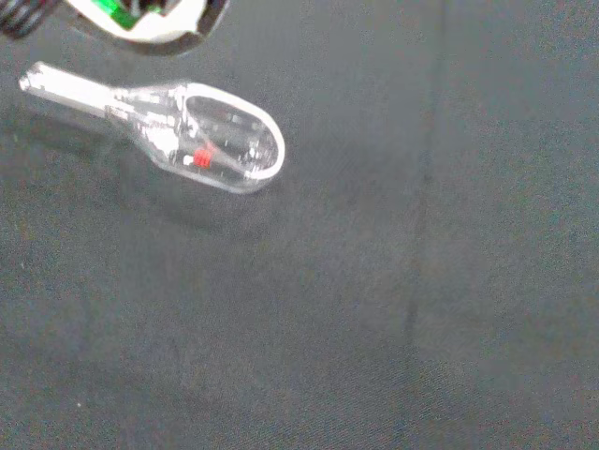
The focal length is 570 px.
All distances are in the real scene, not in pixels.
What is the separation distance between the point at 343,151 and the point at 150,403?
0.144 metres

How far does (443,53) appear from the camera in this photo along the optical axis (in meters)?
0.332

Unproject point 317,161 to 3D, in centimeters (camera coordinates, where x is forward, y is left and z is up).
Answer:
(26.8, -0.7, 3.0)

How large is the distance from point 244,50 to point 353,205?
9.9 cm

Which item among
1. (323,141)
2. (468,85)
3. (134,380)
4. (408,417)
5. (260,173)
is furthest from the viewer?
(468,85)

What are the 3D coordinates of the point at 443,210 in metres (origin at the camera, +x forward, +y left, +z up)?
(0.275, -0.068, 0.007)

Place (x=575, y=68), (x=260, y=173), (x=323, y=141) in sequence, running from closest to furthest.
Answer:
1. (x=260, y=173)
2. (x=323, y=141)
3. (x=575, y=68)

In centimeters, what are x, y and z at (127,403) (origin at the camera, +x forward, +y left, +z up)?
(19.4, 5.9, -6.0)

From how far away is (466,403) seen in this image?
230 millimetres

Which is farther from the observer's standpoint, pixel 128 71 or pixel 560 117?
pixel 560 117

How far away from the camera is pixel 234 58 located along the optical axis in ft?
0.932

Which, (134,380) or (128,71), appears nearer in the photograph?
(134,380)

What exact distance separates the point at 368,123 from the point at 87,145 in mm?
134

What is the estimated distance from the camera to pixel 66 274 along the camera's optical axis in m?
0.210

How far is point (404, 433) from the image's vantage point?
0.712ft

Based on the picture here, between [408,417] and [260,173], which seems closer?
[408,417]

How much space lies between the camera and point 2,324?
0.641ft

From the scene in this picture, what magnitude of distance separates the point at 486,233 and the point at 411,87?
91 millimetres

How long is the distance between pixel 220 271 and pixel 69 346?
0.060 metres

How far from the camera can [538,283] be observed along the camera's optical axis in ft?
0.887

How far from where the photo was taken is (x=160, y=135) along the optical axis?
0.239 m

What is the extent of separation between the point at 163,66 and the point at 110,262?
0.339ft

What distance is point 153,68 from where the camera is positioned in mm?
266
